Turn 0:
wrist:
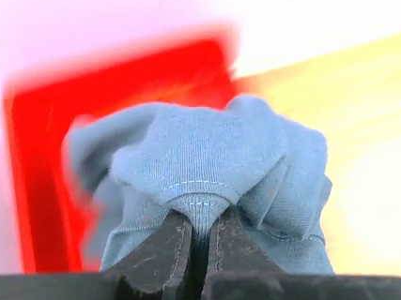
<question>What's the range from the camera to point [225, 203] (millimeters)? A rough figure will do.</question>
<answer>119 mm</answer>
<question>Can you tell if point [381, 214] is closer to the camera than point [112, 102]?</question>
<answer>yep</answer>
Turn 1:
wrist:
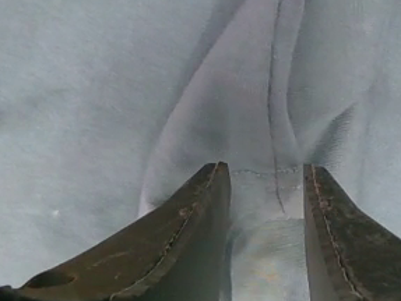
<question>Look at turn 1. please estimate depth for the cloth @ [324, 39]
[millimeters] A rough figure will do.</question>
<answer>145 mm</answer>
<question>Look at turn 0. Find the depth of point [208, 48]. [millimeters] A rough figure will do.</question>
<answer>495 mm</answer>
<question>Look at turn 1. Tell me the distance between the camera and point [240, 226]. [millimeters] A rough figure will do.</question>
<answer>179 mm</answer>
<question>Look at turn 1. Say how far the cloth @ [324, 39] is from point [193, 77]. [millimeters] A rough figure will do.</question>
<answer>39 mm</answer>
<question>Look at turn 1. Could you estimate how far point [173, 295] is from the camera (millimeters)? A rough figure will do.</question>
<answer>81 mm</answer>
